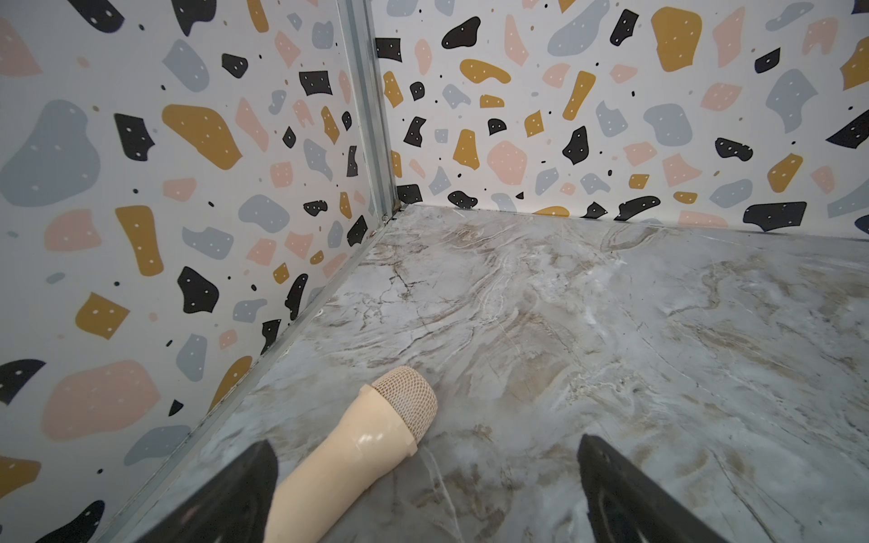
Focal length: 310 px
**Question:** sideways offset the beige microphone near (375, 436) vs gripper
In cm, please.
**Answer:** 3.0 left

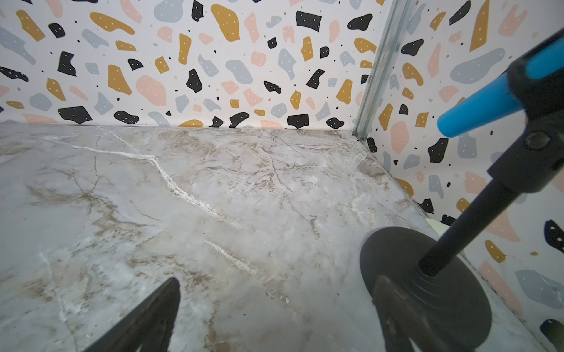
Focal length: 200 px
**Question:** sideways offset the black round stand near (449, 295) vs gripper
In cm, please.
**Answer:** 15.7 right

